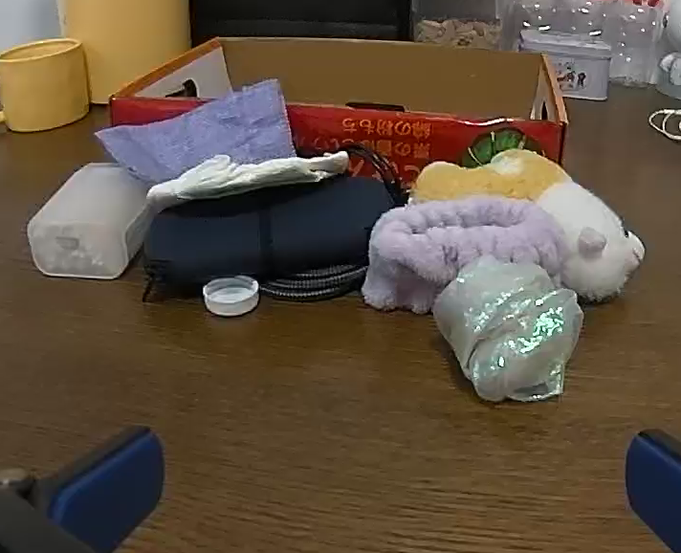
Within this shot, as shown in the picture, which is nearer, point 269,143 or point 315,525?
point 315,525

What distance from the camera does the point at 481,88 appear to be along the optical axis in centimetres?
65.4

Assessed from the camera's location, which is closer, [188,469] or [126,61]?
[188,469]

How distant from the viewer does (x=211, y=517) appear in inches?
10.23

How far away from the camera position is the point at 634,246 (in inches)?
14.95

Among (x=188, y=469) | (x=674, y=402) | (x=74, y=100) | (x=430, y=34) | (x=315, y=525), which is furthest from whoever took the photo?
(x=430, y=34)

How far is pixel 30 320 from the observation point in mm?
375

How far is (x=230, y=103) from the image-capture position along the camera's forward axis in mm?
471

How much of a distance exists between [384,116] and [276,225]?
0.426 ft

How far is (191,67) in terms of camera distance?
0.62 m

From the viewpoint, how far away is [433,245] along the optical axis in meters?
0.35

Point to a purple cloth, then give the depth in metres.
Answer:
(212, 136), 0.470 metres

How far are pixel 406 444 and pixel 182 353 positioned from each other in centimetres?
12.5

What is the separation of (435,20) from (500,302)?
0.55m

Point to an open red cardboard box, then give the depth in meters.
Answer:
(528, 131), 0.450 meters

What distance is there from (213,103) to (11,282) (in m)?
0.18

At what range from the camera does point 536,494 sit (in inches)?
10.51

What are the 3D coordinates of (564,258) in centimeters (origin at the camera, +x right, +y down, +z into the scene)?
(11.8, -0.9, 36.2)

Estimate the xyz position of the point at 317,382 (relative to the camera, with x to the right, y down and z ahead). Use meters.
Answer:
(-0.011, 0.049, 0.330)
